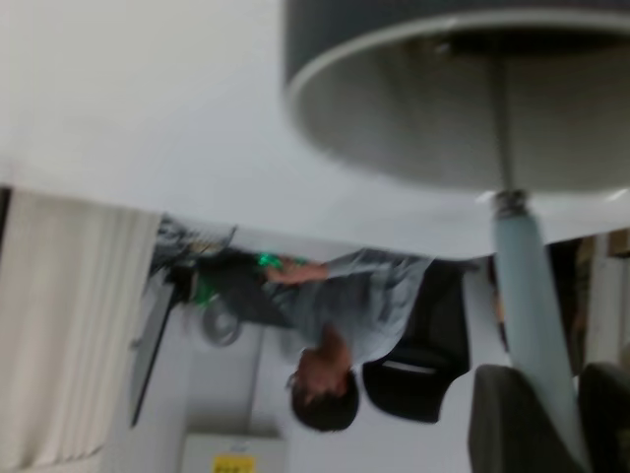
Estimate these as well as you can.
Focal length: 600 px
The person at (335,335) vs the handle at (528,295): how much deeper into the scene is the first?
A. 1743 mm B. 1134 mm C. 738 mm
A.
Depth to the cup at (414,59), please.
A. 131 mm B. 255 mm C. 962 mm D. 495 mm
A.
Which is further into the scene, the point at (400,78) or the point at (220,366)?
A. the point at (220,366) B. the point at (400,78)
A.
Which one is closer up, the point at (27,19) or the point at (489,420)?
A. the point at (489,420) B. the point at (27,19)
A.
How much distance separates the camera from the point at (185,152)?
A. 472 mm B. 953 mm
A.
From this vantage point, how far off is the point at (242,27)?
A. 417 mm B. 271 mm
B.
